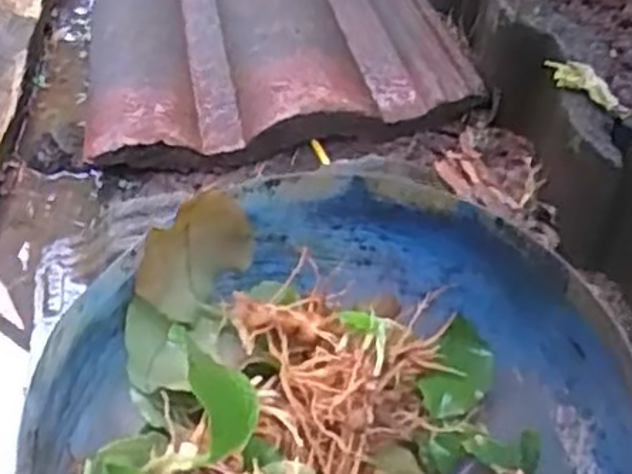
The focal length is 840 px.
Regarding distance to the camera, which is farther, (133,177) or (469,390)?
(133,177)

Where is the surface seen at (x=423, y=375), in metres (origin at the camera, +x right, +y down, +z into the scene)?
(0.052, 0.068, 0.442)

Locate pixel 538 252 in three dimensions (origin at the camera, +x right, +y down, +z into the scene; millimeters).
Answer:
(91, 5, 363)

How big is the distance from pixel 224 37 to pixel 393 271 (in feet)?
1.390

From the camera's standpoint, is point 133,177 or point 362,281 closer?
point 362,281

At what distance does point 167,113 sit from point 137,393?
1.190 feet

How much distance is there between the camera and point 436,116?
703 mm

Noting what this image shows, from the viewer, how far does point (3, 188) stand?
706 mm

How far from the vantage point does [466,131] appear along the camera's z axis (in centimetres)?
70.3

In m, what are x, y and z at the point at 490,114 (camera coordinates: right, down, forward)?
(0.142, -0.102, 0.706)

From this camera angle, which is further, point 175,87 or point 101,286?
point 175,87

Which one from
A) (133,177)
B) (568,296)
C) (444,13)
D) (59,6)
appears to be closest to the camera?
(568,296)

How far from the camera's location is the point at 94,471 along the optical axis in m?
0.352

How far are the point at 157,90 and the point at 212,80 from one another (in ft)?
0.188

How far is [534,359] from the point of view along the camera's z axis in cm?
43.1

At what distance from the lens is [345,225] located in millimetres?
430

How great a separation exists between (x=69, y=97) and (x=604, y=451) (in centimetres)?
61.0

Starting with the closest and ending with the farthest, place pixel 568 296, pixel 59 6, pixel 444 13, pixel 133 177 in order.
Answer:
pixel 568 296, pixel 133 177, pixel 444 13, pixel 59 6

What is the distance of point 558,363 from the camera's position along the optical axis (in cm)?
41.8

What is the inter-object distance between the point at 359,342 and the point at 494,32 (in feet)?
1.261

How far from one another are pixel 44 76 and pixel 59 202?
0.205 meters

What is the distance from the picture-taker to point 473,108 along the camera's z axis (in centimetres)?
70.4

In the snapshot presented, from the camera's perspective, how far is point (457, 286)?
43.9cm
